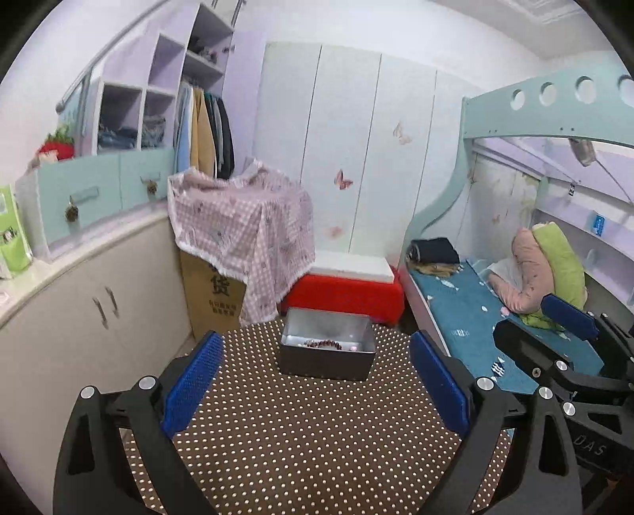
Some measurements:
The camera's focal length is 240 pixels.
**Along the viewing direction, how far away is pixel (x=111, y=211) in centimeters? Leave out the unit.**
67

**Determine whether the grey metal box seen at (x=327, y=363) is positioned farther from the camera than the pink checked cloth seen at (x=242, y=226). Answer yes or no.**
no

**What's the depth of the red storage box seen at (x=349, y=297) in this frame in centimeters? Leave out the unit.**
151

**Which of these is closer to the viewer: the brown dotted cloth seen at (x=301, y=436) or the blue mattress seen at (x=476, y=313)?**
brown dotted cloth

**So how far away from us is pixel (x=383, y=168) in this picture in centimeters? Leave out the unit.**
151

